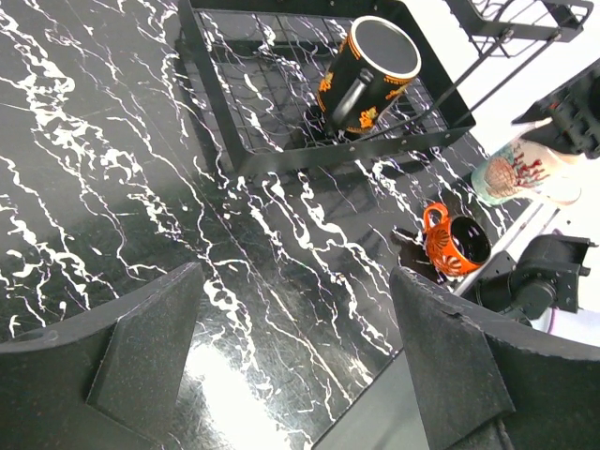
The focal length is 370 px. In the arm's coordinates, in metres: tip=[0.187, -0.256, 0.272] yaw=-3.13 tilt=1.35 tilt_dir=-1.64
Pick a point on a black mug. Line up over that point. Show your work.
Black mug: pixel (371, 70)
Spot straight below the gripper: (205, 356)
Offset right in the picture ≈ 0.137 m
Offset up in the picture ≈ 0.318 m
Picture right, in the arm's axes = (cos(yaw), sin(yaw)) = (cos(-3.13), sin(-3.13)) = (-1.000, -0.012)
Picture up, in the arm's axes = (-sin(yaw), cos(yaw)) = (0.012, -1.000)
Move = offset right · picture right + offset up · picture up = 0.137 · (-1.000, -0.012) + 0.318 · (0.012, -1.000) = (-0.133, -0.320) m
Goal = tip + move = (0.187, -0.256) + (-0.133, -0.320) = (0.054, -0.576) m
Distance to move = √((-0.133)² + (-0.320)²) = 0.347 m
Lined up already (within 0.02 m)? 0.347 ≥ 0.02, so no
